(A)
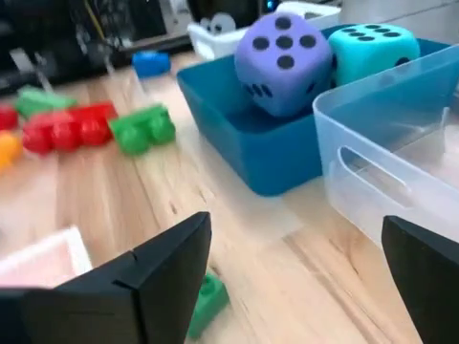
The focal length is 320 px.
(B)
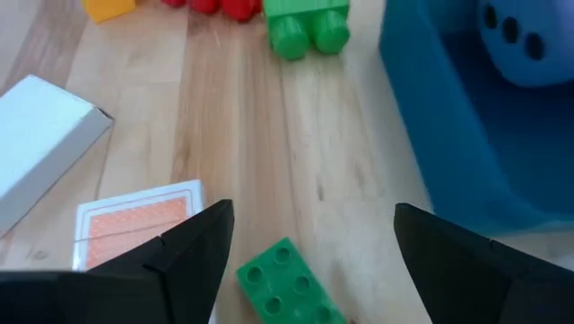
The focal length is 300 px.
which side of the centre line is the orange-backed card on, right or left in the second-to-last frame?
Left
